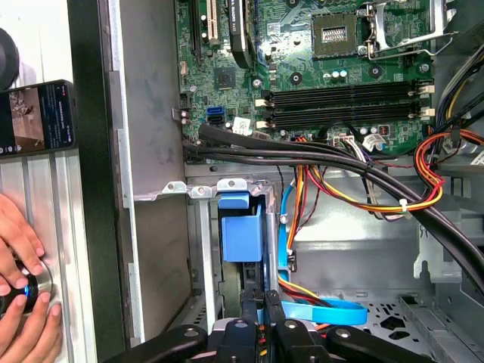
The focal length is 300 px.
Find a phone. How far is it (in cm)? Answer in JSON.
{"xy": [38, 113], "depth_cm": 34.6}
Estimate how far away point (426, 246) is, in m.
0.249
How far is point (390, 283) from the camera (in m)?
0.310
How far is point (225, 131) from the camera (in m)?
0.242
